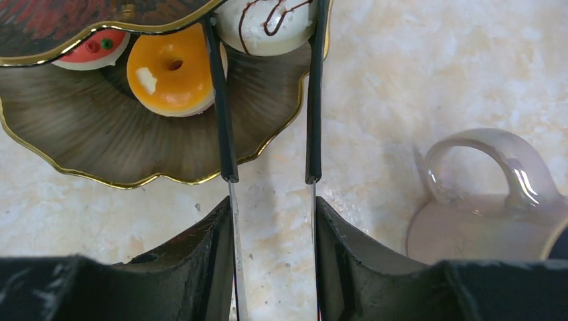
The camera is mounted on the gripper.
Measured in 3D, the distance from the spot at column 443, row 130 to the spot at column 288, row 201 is 14.4 centimetres.
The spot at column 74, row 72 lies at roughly 21.3 centimetres from the camera.
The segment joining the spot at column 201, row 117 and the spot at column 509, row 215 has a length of 19.9 centimetres.
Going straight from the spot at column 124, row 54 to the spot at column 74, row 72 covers 3.8 centimetres.
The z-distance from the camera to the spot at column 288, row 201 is 23.0 centimetres.
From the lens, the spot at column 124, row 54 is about 21.8 centimetres away.
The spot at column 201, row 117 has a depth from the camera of 21.4 centimetres.
